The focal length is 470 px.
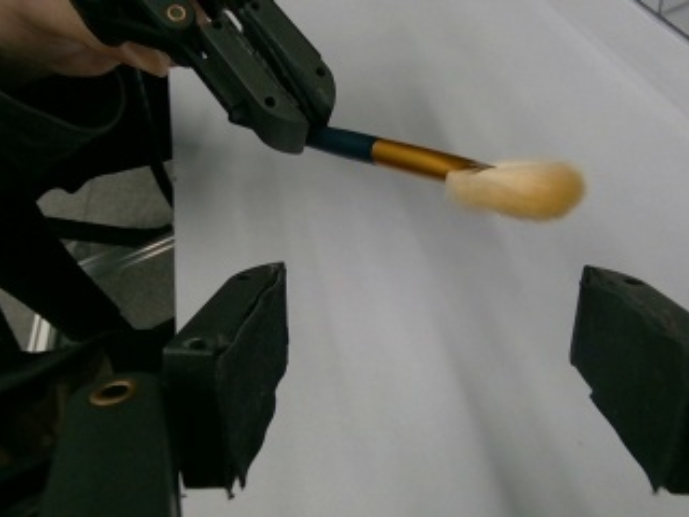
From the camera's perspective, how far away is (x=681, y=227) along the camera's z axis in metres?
0.181

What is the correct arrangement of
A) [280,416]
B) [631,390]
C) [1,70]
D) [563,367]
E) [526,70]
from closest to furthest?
1. [631,390]
2. [563,367]
3. [280,416]
4. [1,70]
5. [526,70]

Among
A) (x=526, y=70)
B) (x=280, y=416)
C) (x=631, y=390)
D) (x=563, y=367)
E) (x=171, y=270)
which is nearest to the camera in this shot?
(x=631, y=390)

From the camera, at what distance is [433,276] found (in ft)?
0.698

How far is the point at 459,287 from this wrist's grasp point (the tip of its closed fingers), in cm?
10.0

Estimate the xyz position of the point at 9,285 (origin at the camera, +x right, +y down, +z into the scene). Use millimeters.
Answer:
(-312, 25, 464)

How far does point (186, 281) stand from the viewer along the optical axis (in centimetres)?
27.0

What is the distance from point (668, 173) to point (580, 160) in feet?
0.126

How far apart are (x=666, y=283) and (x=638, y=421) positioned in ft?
0.414

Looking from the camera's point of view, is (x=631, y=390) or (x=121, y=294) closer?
(x=631, y=390)

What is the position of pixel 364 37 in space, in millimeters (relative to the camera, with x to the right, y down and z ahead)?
(16, -164, 346)

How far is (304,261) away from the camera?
24.7 cm

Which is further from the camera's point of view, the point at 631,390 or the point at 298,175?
the point at 298,175

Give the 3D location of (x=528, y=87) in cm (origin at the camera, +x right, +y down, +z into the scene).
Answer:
(10.5, -9.7, 25.7)

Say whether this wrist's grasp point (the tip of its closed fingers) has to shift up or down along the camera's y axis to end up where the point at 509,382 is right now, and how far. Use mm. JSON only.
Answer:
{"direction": "down", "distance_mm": 41}

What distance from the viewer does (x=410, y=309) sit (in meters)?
0.208

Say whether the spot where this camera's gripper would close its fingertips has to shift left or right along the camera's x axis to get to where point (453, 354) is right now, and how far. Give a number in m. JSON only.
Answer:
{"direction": "right", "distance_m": 0.026}

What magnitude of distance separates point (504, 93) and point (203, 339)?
0.812ft

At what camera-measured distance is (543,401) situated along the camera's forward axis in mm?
166

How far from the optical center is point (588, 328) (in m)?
0.088

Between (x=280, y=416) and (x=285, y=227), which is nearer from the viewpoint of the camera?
(x=280, y=416)

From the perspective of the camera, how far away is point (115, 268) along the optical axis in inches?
50.40

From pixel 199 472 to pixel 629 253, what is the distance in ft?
0.601

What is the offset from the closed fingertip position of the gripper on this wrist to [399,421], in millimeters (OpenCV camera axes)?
(3, 57, 71)

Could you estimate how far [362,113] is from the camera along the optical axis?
298 millimetres

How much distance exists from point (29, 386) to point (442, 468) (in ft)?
0.996
